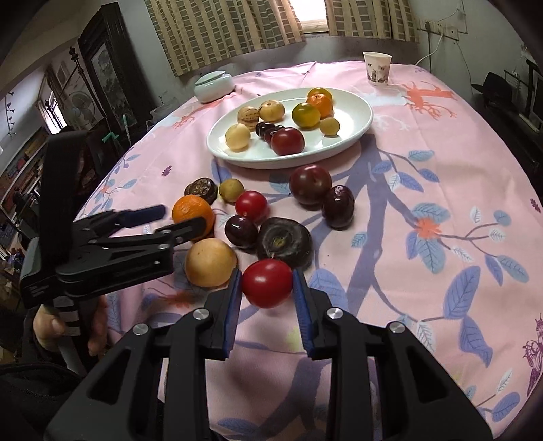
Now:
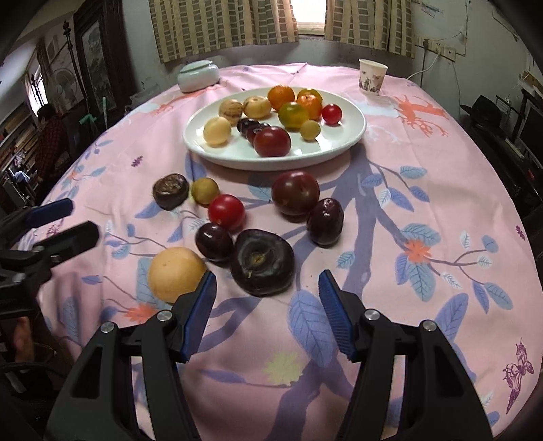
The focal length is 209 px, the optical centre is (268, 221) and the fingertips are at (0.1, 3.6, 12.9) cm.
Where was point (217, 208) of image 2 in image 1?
[242, 203]
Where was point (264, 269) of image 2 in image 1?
[284, 250]
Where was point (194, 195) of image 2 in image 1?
[223, 194]
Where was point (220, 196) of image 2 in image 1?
[245, 193]
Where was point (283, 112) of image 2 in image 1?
[296, 113]
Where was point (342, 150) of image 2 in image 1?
[352, 142]
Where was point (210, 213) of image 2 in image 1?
[237, 208]
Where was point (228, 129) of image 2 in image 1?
[248, 134]
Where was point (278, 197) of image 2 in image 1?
[295, 189]
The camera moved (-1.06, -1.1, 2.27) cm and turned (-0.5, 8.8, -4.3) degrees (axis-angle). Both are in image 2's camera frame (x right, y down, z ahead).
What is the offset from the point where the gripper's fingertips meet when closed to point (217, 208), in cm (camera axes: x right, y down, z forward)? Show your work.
Match in image 1: (242, 203)
Lens distortion: small
Corrected for the turn = (242, 203) rotated by (0.5, -8.8, 4.3) degrees = (210, 197)
Shift in y = 197 - 208 = -11 px
Pixels from centre = 197 - 221 = -24 px
Depth = (focal length * move down - pixels from centre * move ahead) / shift = (209 * (-1.1) - (-24) * 2.27) / (-11) = (-229.9 - (-54.48)) / (-11) = -175.42 / (-11) = 15.9 cm
Right of the camera: about -4.1 cm
Down from the camera: about -1.0 cm
Offset = (right, down, depth) - fingertips = (-4.1, -1.0, 15.9) - (0.1, 3.6, 12.9) = (-4.2, -4.6, 3.0) cm
Would closing now pinch that exact spot? no
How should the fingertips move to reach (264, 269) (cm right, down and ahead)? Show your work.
Match in image 1: (284, 250)
Lens distortion: small
Corrected for the turn = (284, 250) rotated by (0.5, -8.8, 4.3) degrees = (250, 248)
Shift in y = 248 - 269 = -21 px
Pixels from centre = 248 - 221 = 27 px
Depth = (focal length * move down - pixels from centre * move ahead) / shift = (209 * (-1.1) - 27 * 2.27) / (-21) = (-229.9 - 61.29) / (-21) = -291.19 / (-21) = 13.9 cm
Right of the camera = (x - centre x) * depth / focal length = (264 - 268) * 13.9 / 209 = -0.3 cm
Down from the camera = (y - centre y) * depth / focal length = (269 - 221) * 13.9 / 209 = 3.2 cm
Offset = (right, down, depth) - fingertips = (-0.3, 3.2, 13.9) - (0.1, 3.6, 12.9) = (-0.4, -0.4, 1.0) cm
Would closing now pinch that exact spot? maybe
